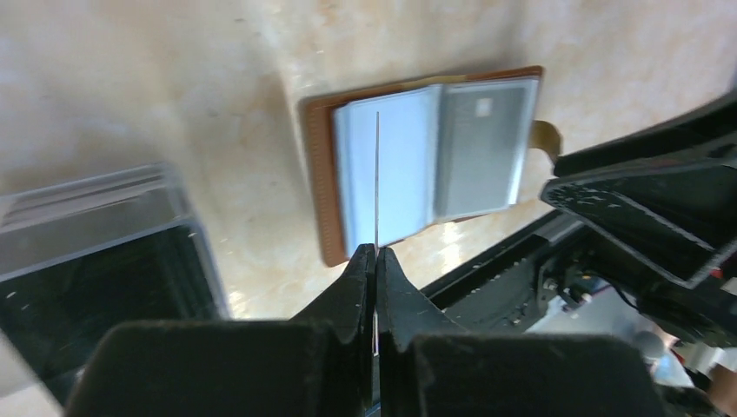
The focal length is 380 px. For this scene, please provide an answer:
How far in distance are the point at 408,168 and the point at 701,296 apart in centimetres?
28.7

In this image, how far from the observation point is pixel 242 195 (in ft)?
0.619

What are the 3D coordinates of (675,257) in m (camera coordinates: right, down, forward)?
(0.147, 0.024, 0.182)

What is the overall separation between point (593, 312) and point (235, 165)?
53.4 cm

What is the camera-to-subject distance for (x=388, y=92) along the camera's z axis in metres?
0.201

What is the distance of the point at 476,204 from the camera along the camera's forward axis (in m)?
0.270

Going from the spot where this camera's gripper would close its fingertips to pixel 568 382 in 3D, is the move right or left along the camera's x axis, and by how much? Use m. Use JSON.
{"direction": "right", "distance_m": 0.016}

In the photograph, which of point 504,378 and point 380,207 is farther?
point 380,207

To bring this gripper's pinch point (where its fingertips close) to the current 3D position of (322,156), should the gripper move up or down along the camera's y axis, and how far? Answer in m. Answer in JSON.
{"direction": "up", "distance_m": 0.047}

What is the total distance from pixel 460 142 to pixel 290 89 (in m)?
0.112

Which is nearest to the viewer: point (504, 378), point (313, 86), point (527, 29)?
point (504, 378)

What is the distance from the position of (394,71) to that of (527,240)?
23.5 cm

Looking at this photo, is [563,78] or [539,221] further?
[539,221]

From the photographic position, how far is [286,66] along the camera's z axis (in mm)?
174

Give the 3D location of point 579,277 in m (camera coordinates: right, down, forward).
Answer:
(0.233, 0.079, 0.424)

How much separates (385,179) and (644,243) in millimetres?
140

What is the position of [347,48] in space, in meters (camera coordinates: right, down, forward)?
(-0.014, -0.080, 0.186)

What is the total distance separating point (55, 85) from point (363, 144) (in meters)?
0.130

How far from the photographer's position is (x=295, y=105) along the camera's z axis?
184 millimetres

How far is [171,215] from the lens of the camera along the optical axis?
0.146m

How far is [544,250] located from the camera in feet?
1.244

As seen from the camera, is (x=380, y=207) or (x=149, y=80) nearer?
(x=149, y=80)

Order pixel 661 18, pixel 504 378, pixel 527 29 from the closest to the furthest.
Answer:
pixel 504 378 → pixel 527 29 → pixel 661 18

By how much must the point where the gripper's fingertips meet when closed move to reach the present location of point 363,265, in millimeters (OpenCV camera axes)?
(-3, -1, -31)

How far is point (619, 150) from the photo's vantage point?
0.667 ft

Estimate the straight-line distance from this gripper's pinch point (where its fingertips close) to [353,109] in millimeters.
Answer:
82

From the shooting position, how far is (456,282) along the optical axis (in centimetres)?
33.3
